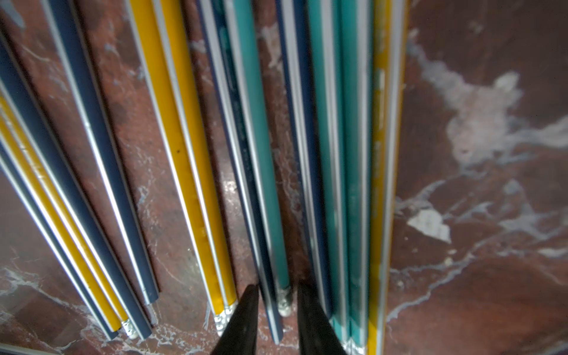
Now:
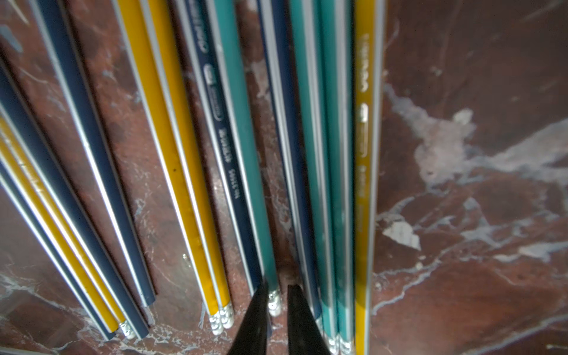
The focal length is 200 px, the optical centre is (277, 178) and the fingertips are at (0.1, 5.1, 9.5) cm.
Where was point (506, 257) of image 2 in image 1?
[554, 252]
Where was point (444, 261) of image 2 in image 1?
[478, 256]
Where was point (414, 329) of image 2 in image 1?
[441, 334]
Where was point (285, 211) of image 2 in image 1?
[297, 198]
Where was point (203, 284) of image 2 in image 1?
[208, 280]
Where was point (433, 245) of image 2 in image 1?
[465, 237]
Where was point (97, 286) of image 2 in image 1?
[99, 281]
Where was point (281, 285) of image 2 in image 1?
[292, 283]
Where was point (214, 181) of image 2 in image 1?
[220, 166]
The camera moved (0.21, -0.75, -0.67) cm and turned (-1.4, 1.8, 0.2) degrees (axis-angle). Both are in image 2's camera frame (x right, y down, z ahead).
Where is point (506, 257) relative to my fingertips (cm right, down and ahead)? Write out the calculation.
In image 1: (554, 252)
Lens distortion: small
With the camera's turn undone = (554, 252) rotated by (1.4, -1.8, -0.2) degrees = (534, 243)
Disparity in x = 534 - 506 = 28 px
Pixels from centre = 534 - 277 = 257 px
Depth = (focal length · move right - pixels from centre · move ahead) / disparity = (200 · 0.21 - 257 · (-0.67)) / 28 = (42 - (-172.19)) / 28 = 214.19 / 28 = 7.6 cm
Right of the camera ≈ 8.8 cm
Down from the camera ≈ 2.8 cm
Offset = (right, down, depth) - fingertips = (8.8, 2.8, 7.6) - (0.1, 5.1, 9.5) = (8.7, -2.3, -1.9) cm
Between the fingers? no
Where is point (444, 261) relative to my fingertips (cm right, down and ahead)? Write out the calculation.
In image 1: (478, 256)
Lens distortion: small
With the camera's turn undone = (478, 256) rotated by (1.4, -1.8, -0.2) degrees = (464, 248)
Disparity in x = 464 - 444 = 20 px
Pixels from centre = 464 - 277 = 187 px
Depth = (focal length · move right - pixels from centre · move ahead) / disparity = (200 · 0.21 - 187 · (-0.67)) / 20 = (42 - (-125.29)) / 20 = 167.29 / 20 = 8.4 cm
Right of the camera ≈ 7.0 cm
Down from the camera ≈ 3.2 cm
Offset = (right, down, depth) - fingertips = (7.0, 3.2, 8.4) - (0.1, 5.1, 9.5) = (6.9, -1.9, -1.1) cm
Between the fingers? no
